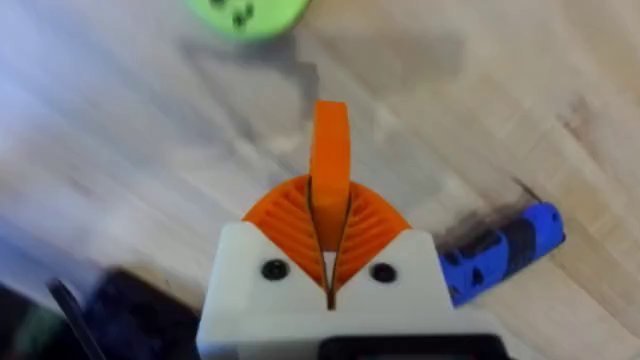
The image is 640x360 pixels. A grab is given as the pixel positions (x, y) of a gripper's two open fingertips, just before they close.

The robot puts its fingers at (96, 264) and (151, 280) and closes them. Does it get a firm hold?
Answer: No

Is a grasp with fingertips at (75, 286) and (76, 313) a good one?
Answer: No

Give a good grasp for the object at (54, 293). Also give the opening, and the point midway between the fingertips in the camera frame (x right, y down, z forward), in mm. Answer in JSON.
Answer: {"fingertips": [[39, 272], [97, 286]], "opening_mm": 45, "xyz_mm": [-211, 87, 302]}

